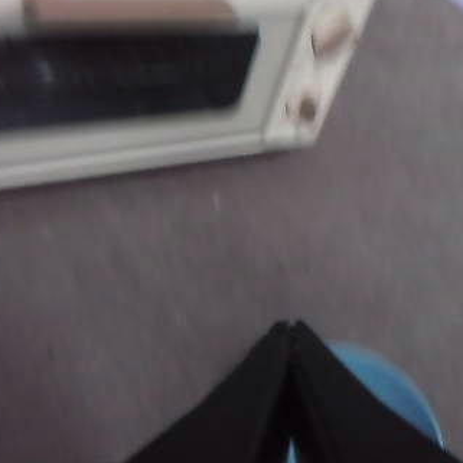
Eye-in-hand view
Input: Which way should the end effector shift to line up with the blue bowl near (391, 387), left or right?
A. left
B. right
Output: B
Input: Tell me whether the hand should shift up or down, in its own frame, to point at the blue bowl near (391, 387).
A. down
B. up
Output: A
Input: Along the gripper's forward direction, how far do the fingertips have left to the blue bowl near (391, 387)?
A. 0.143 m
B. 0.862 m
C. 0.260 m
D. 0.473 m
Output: C
